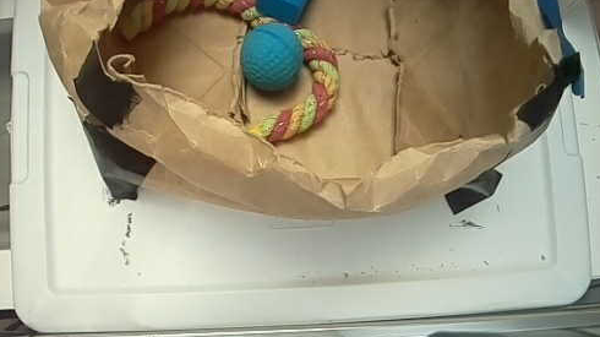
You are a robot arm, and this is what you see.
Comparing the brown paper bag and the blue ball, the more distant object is the brown paper bag.
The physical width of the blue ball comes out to 3.8 cm.
